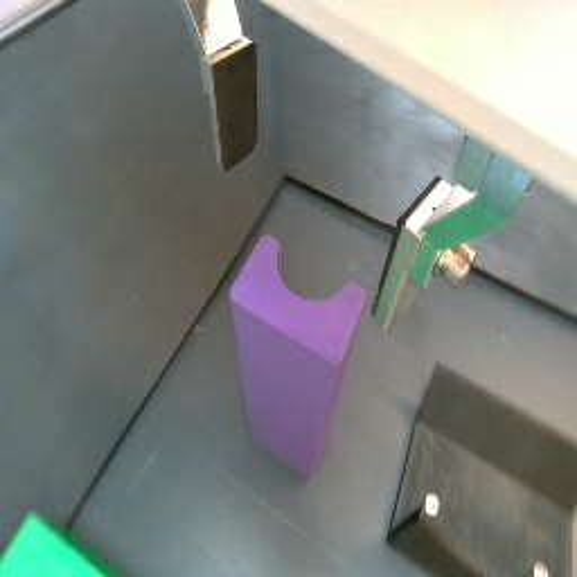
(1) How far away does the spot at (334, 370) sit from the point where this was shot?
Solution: about 6.3 inches
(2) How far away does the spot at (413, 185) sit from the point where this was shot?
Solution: about 14.8 inches
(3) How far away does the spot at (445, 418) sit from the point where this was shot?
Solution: about 11.2 inches
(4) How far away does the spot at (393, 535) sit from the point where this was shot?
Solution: about 9.7 inches
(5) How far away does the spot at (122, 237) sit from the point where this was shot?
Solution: about 11.5 inches
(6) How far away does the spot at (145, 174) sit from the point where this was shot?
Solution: about 12.1 inches
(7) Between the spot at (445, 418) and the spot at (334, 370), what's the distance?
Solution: about 6.8 inches
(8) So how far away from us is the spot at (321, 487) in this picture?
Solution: about 10.8 inches
